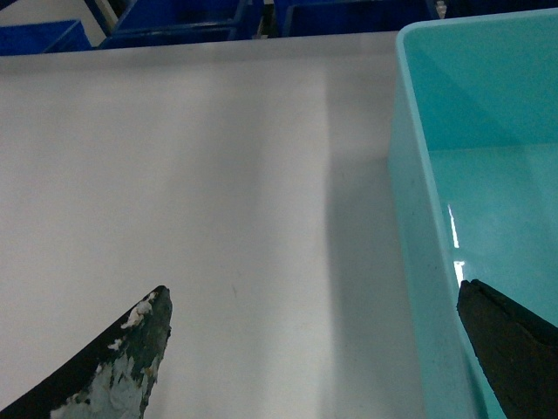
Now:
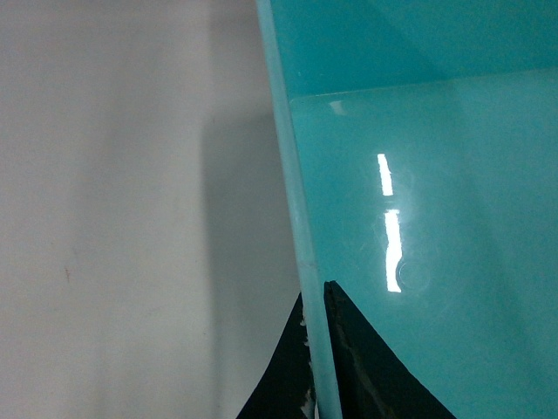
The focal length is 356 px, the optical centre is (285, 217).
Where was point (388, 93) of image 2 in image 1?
[479, 156]
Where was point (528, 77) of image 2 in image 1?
out of view
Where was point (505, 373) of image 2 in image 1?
out of view
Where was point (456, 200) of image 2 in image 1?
[545, 245]
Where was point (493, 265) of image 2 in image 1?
out of view
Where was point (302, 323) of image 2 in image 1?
on the gripper
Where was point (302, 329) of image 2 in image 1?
on the gripper
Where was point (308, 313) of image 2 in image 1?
on the gripper
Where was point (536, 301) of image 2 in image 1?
out of view
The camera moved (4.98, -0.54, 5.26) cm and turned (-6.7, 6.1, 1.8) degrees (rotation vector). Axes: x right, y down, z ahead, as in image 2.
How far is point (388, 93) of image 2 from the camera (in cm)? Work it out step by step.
Same point in image 1: (479, 156)
Lens distortion: small
Without the rotation = (479, 156) rotated by (6.7, -6.1, -1.8) degrees = (434, 111)
Parallax in x = 434 - 388 = 46 px
Pixels from centre = 434 - 285 = 149 px
Depth = (focal length * move right - pixels from centre * move ahead) / parallax = (356 * 4.98 - 149 * 5.26) / 46 = (1772.88 - 783.74) / 46 = 989.14 / 46 = 21.5 cm
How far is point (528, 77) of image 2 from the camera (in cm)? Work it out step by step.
Same point in image 1: out of view, so can't triangulate
Depth by eye: about 21.3 cm
